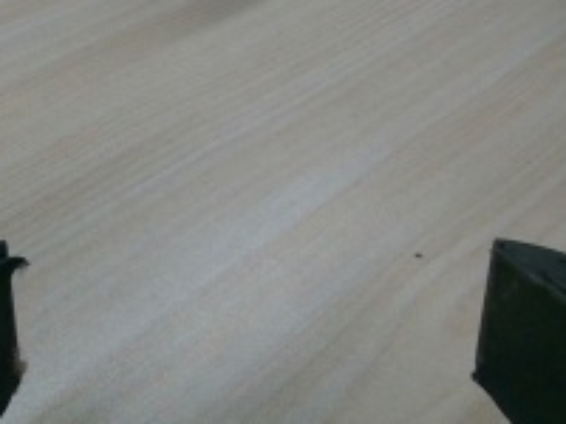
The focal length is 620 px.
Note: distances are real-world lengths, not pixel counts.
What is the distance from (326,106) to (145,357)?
9.2 centimetres

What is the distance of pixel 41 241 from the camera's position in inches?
5.41

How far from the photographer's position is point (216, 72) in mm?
181

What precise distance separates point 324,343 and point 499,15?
145 mm

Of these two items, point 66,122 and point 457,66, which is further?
point 457,66

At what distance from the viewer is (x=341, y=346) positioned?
0.14 meters

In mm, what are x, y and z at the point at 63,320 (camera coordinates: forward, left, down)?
(128, 48, 24)

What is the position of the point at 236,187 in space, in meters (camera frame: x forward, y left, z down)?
(0.158, 0.013, -0.006)

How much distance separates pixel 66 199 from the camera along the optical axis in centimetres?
14.6

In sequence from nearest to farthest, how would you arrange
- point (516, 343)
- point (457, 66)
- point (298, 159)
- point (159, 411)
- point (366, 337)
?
point (516, 343)
point (159, 411)
point (366, 337)
point (298, 159)
point (457, 66)

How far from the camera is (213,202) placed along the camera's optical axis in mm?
154

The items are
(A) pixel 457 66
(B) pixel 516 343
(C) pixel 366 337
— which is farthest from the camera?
(A) pixel 457 66

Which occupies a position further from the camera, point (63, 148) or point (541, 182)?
point (541, 182)

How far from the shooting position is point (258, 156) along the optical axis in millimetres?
166

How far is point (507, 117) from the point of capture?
19.5 centimetres

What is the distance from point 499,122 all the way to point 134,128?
10.8 cm

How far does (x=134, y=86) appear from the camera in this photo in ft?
0.56

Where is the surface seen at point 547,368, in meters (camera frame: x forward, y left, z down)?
(0.085, -0.034, 0.021)

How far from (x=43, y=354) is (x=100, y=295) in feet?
0.06

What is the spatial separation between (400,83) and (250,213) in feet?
0.23

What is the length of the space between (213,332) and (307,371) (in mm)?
22

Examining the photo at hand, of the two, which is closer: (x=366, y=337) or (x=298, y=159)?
(x=366, y=337)

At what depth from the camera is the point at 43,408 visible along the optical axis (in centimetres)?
11.7
